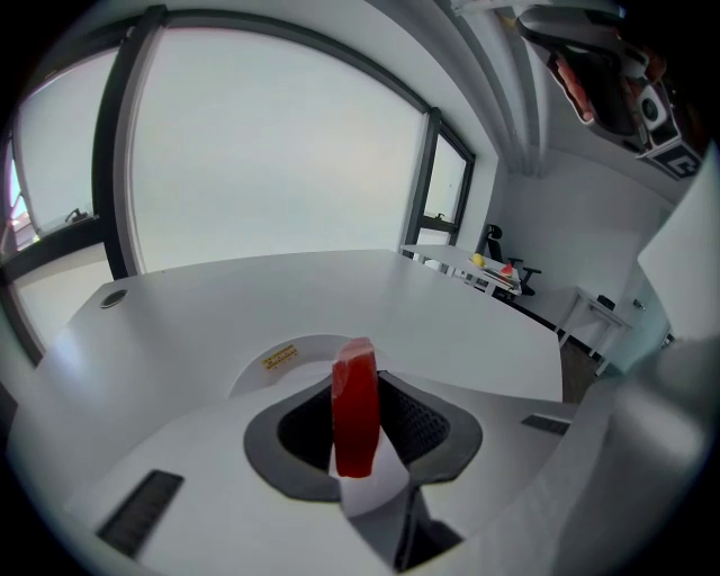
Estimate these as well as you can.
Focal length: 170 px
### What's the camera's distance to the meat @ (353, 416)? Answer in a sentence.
The depth of the meat @ (353, 416) is 67 mm.

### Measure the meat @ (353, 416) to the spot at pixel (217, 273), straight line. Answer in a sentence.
distance from the meat @ (353, 416) to the spot at pixel (217, 273) is roughly 389 mm

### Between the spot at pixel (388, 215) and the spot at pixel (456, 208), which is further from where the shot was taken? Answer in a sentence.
Checking the spot at pixel (456, 208) against the spot at pixel (388, 215), the farther from the camera turns out to be the spot at pixel (456, 208).

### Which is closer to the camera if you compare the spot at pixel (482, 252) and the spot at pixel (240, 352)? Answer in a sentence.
Comparing the spot at pixel (482, 252) with the spot at pixel (240, 352), the nearer to the camera is the spot at pixel (240, 352).

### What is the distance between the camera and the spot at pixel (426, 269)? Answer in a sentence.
The spot at pixel (426, 269) is at a depth of 514 mm.

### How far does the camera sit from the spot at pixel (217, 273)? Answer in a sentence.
The depth at the spot at pixel (217, 273) is 298 mm.

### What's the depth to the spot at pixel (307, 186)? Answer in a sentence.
Measured from the camera, the spot at pixel (307, 186) is 720 mm away.

